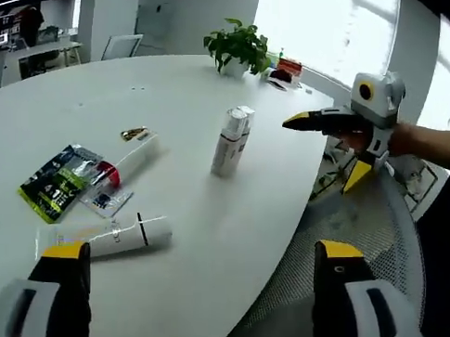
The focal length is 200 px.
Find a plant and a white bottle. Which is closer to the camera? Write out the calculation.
Plant: pixel (241, 45), depth ~ 88.1 cm
White bottle: pixel (225, 162), depth ~ 32.9 cm
Comparison: 32.9 < 88.1
Closer to the camera: white bottle
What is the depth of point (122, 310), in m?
0.153
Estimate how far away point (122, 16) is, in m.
2.191
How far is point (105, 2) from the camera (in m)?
1.829
